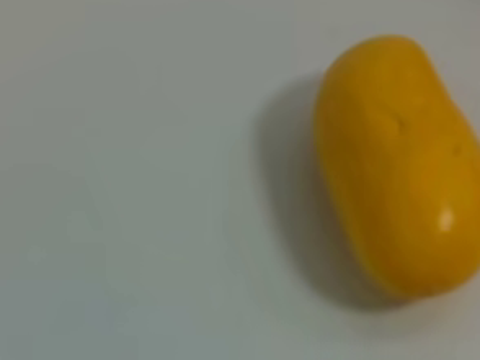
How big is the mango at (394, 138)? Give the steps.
Actual size: about 10.2 cm
Edge pixels: (359, 44), (450, 290)
Apparent size = sqrt((450 - 359)^2 + (290 - 44)^2) = 262 px
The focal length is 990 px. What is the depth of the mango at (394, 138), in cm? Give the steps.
Distance = focal length * actual size / apparent size = 990 * 10.2 / 262 = 38.5 cm
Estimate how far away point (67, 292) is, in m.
0.393
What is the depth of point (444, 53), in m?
0.462
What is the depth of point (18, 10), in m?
0.464
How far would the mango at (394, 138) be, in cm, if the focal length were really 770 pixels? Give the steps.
Distance = focal length * actual size / apparent size = 770 * 10.2 / 262 = 30.0 cm
